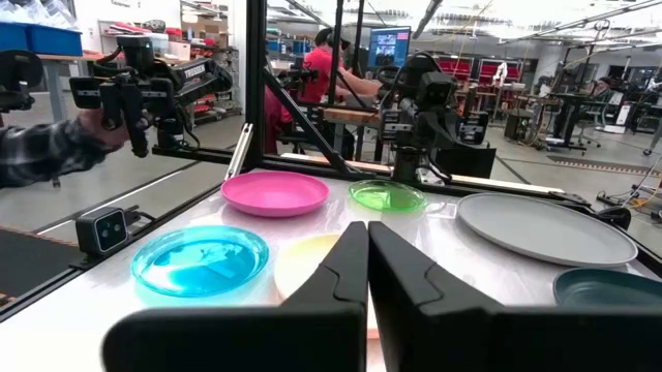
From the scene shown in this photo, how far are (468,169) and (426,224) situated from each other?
1915 millimetres

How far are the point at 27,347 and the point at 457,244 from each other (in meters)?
0.522

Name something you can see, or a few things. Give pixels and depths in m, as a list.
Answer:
- peach plate (309, 257): 0.455 m

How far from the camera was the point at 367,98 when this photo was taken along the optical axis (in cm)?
221.3

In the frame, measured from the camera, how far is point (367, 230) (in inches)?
3.83

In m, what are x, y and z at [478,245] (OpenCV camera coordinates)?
(0.235, 0.096, 0.529)

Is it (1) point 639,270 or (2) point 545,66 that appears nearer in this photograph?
(1) point 639,270

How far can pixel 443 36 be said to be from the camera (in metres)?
4.843

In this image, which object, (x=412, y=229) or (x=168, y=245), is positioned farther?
(x=412, y=229)

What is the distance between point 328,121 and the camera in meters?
2.246

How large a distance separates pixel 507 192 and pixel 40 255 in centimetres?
84.7

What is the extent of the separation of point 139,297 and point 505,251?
1.648 ft

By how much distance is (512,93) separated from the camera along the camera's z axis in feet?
16.147

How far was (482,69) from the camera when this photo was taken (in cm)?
486.8

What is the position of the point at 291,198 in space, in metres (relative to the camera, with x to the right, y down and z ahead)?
(-0.075, 0.028, 0.649)

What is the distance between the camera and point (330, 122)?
2.262 metres

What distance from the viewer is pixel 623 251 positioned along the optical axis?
0.502 metres

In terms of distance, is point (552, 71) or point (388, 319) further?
point (552, 71)
